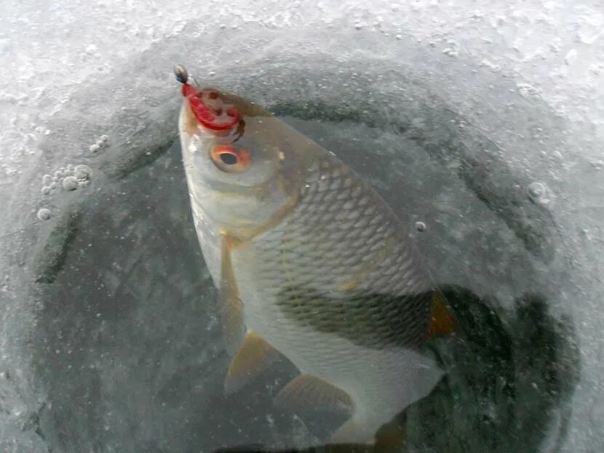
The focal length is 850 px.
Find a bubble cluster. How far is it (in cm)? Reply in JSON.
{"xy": [66, 178], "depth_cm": 39.7}
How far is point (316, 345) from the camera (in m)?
0.322
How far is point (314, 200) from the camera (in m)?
0.301
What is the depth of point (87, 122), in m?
0.405
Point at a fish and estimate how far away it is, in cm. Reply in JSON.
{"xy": [308, 267], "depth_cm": 30.5}
